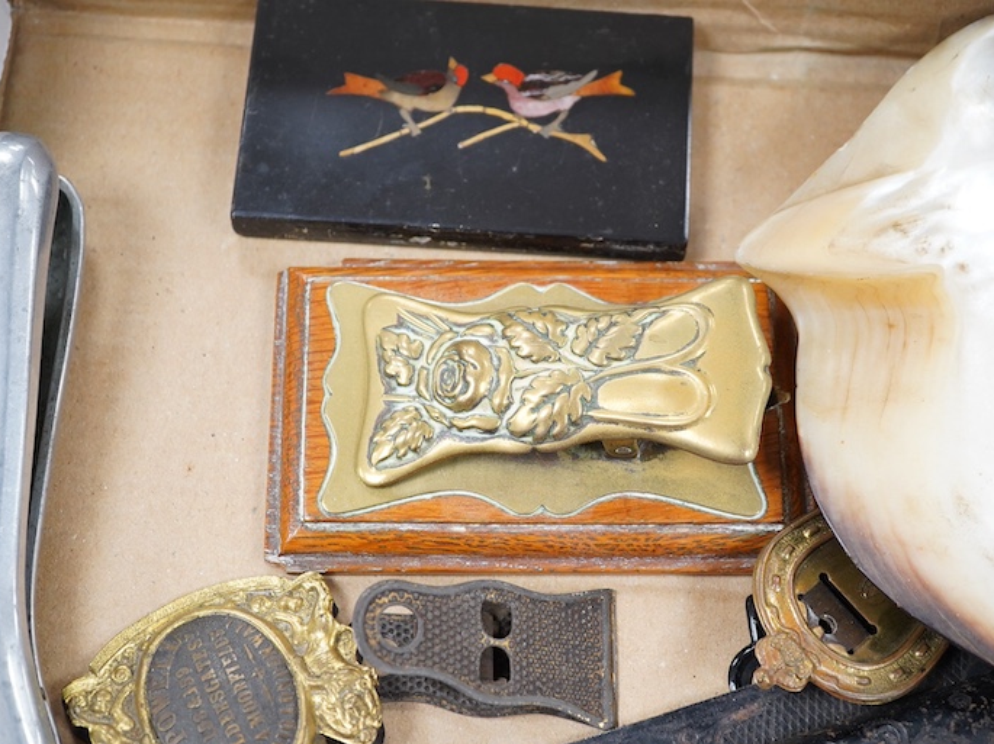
Query: Please tell me the depth of the oak wooden box base as seen from the camera. Give it in centimetres.
Result: around 50.0 cm
Query: Could you estimate how far the wooden box with brass lid is from the camera (centimetres)?
Result: around 48.5 cm
Query: Please tell me the depth of point column 907, row 137 as seen from the camera. Give it in centimetres.
Result: around 46.2 cm
Query: Distance of point column 862, row 730 from the lens (centimetres)?
Result: around 48.6 cm
Query: What distance separates point column 109, row 628 from the camera (centimetres)?
Result: around 50.7 cm
